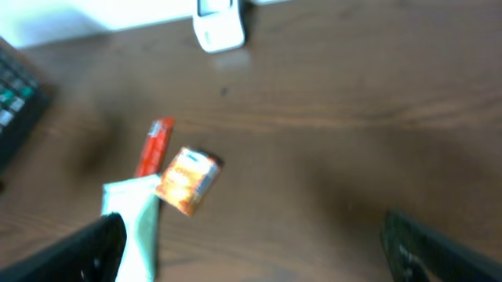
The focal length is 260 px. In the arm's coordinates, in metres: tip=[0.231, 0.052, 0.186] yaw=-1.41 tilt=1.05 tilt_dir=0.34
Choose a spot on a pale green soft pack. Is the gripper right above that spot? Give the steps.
Pale green soft pack: at (129, 198)
Where the gripper would land: (306, 281)
Error right in the image ≈ -0.222 m
Error up in the image ≈ 0.100 m
Image right, in the arm's axes = (cos(yaw), sin(yaw)) = (cos(-1.41), sin(-1.41)) = (0.160, -0.987)
Image up, in the arm's axes = (-sin(yaw), cos(yaw)) = (0.987, 0.160)
Move = error right · image right + error up · image up = -0.222 · (0.160, -0.987) + 0.100 · (0.987, 0.160) = (0.063, 0.235) m
New position = tip + move = (0.231, 0.052) + (0.063, 0.235) = (0.294, 0.287) m
Distance to move = √(0.063² + 0.235²) = 0.243 m
Lined up (within 0.02 m)? 0.243 ≥ 0.02, so no
